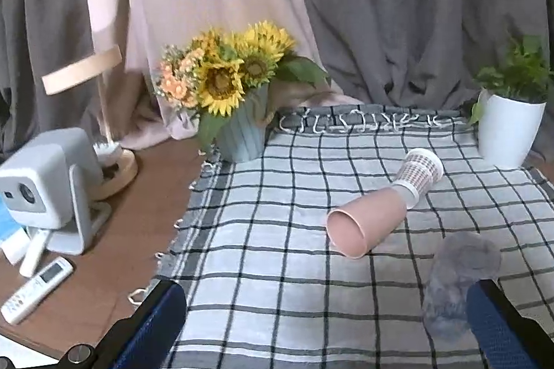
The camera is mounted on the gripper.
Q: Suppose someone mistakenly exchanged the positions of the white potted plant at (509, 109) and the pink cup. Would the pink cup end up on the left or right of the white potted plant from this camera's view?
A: Right.
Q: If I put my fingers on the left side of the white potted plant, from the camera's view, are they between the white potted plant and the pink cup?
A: Yes.
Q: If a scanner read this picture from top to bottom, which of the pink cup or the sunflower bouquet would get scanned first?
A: The sunflower bouquet.
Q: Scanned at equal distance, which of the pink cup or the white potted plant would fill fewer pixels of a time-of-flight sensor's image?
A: The pink cup.
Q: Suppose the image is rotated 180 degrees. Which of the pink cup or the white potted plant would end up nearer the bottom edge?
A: The white potted plant.
